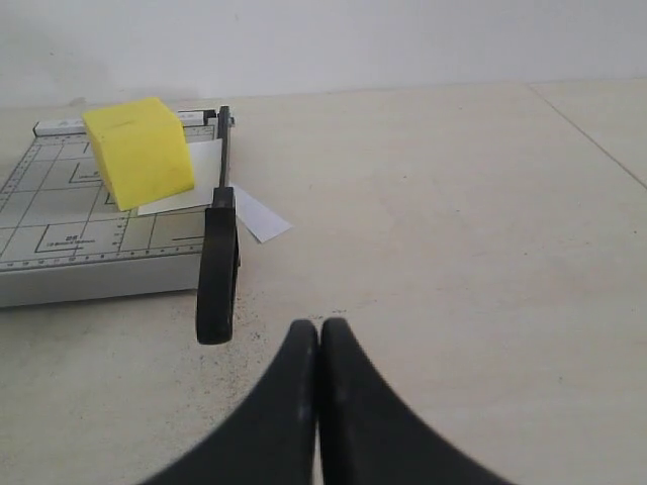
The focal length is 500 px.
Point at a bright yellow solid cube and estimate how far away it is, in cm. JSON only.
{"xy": [137, 140], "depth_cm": 37.0}
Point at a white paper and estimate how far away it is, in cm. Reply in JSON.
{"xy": [261, 221], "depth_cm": 44.1}
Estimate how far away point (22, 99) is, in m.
0.636
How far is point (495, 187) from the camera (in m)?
0.479
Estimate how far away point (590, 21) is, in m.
0.645
